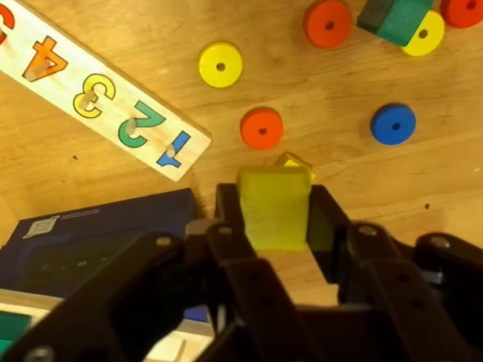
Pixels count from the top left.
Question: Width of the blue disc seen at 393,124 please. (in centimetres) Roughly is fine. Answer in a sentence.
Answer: The real width of the blue disc seen at 393,124 is roughly 4 cm.

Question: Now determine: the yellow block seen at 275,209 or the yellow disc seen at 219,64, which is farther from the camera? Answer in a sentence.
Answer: Comparing the yellow disc seen at 219,64 and the yellow block seen at 275,209, the more distant object is the yellow disc.

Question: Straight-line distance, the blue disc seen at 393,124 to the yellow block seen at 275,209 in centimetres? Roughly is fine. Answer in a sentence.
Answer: The vector from the blue disc seen at 393,124 to the yellow block seen at 275,209 has a length of 26 cm.

